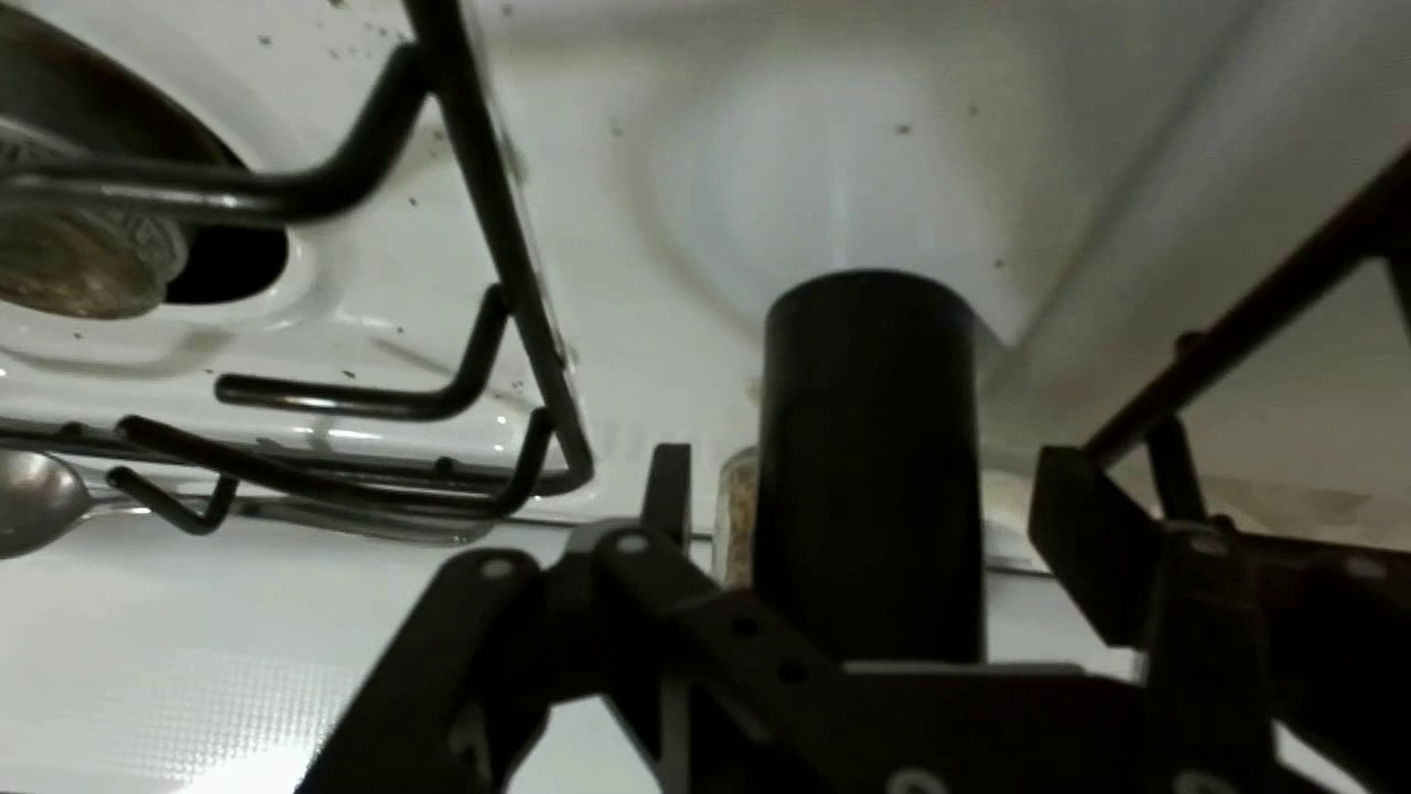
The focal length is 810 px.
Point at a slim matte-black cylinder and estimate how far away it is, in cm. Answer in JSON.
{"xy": [869, 564], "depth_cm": 12.5}
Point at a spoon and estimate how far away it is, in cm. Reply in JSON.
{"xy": [51, 503], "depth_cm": 26.6}
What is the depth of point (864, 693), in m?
0.081
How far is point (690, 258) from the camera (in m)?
0.149
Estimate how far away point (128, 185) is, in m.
0.107
